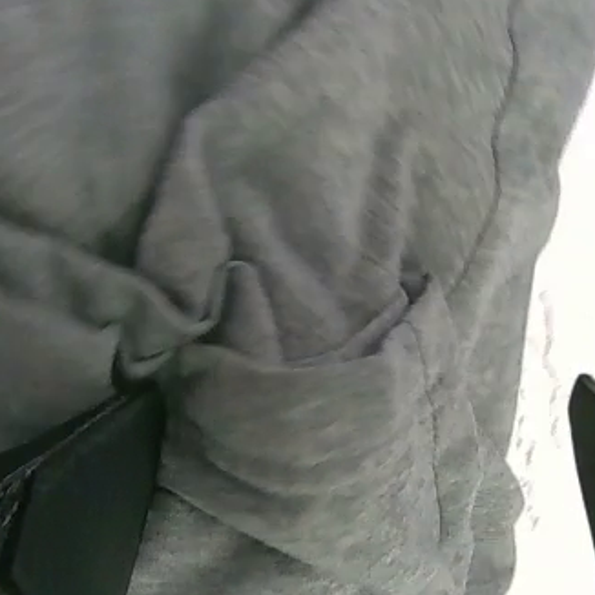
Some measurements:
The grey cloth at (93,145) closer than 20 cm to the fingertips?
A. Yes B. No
A.
